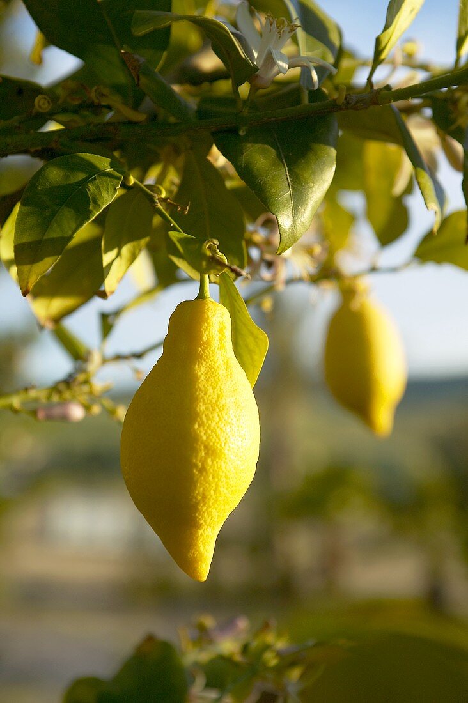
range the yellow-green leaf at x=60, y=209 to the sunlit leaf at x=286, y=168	0.09 m
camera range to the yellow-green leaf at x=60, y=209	0.39 m
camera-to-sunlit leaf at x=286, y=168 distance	0.41 m
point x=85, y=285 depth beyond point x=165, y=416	0.11 m
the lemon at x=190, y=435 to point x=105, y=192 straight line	0.10 m
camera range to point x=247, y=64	0.43 m
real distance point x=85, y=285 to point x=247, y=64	0.14 m
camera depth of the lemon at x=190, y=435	0.39 m
